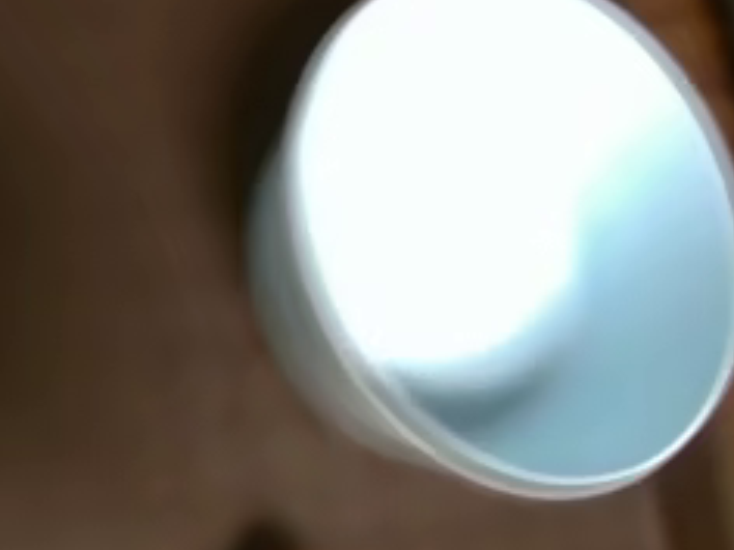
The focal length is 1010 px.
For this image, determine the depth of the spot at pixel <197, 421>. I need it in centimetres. Close to 23.1 cm.
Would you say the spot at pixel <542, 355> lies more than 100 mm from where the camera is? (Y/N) Y.
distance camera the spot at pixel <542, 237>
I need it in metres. Looks like 0.287 m.
